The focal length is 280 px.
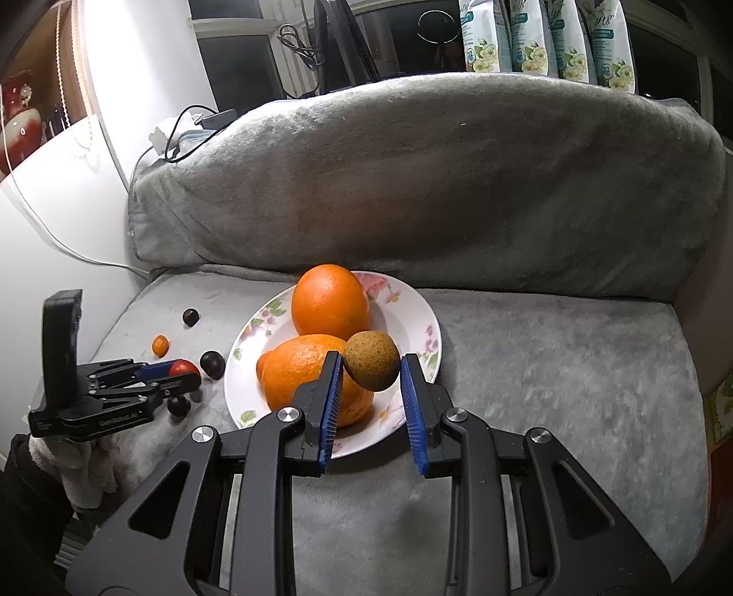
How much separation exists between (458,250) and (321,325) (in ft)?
0.447

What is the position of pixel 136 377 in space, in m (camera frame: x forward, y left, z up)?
(0.193, 0.223, -0.085)

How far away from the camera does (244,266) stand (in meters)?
0.386

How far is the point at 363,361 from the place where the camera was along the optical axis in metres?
0.113

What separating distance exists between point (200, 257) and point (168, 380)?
0.919 ft

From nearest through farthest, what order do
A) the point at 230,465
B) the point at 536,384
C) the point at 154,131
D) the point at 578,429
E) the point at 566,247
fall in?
1. the point at 230,465
2. the point at 578,429
3. the point at 536,384
4. the point at 566,247
5. the point at 154,131

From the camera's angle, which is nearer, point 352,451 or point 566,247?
point 352,451

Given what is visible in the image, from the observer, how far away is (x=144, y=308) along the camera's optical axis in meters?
0.391

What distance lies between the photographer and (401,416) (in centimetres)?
15.8

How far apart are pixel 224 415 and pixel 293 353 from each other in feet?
0.430

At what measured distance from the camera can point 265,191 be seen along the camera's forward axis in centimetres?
25.4

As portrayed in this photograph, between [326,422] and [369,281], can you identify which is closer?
[326,422]

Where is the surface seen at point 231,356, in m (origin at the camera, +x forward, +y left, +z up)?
(0.225, 0.122, -0.060)

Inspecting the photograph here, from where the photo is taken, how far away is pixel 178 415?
0.211 m

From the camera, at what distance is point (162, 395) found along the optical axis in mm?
175

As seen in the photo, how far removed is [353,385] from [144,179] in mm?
503

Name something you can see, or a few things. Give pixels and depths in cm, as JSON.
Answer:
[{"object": "brown fruit", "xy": [371, 360], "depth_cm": 11.3}, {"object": "flowered plate", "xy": [412, 317], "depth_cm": 22.5}]

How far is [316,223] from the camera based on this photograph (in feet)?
0.861
